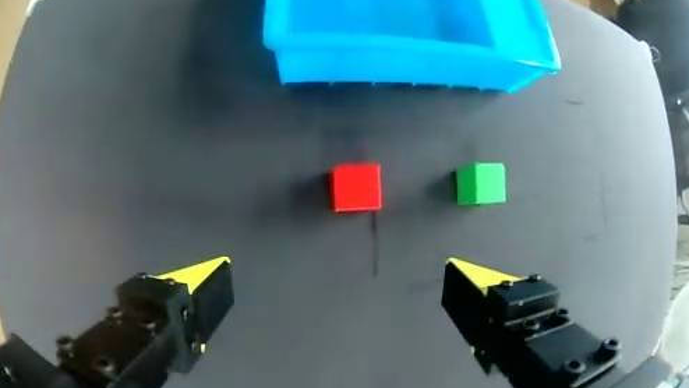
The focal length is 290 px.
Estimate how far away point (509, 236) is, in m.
0.221
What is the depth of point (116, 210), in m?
0.193
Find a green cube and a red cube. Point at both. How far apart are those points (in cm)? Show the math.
Green cube: at (480, 180), depth ≈ 19.5 cm
Red cube: at (356, 180), depth ≈ 19.0 cm
Difference in the image plane ≈ 9.2 cm
Depth difference = 19.5 - 19.0 = 0.5 cm
Total distance = √(difference in the image plane² + depth difference²) = √(9.2² + 0.5²) = 9.2 cm
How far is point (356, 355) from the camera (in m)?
0.192
